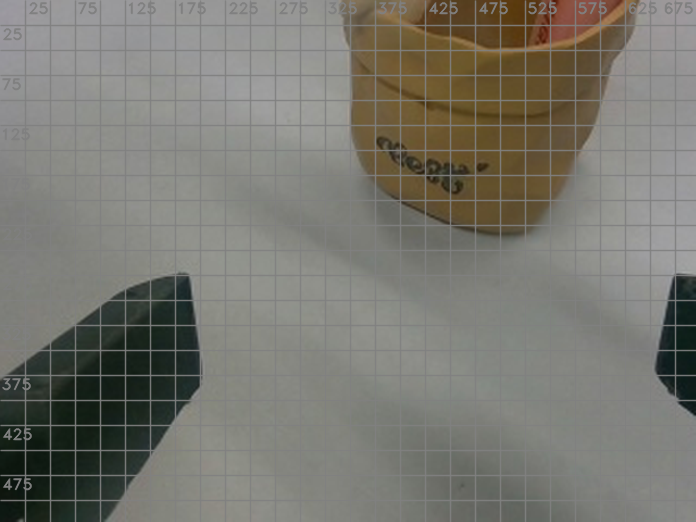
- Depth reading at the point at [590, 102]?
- 123 millimeters
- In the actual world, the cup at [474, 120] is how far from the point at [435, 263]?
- 58 millimeters
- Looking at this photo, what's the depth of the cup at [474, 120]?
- 120 millimeters
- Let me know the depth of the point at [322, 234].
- 180 millimeters
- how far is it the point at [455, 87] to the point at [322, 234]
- 82 millimeters
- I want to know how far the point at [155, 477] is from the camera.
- 148 millimeters
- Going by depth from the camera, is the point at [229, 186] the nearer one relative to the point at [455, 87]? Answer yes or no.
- No
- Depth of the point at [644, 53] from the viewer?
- 193 millimeters
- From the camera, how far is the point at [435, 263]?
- 164 millimeters
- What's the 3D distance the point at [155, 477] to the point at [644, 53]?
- 247 millimeters
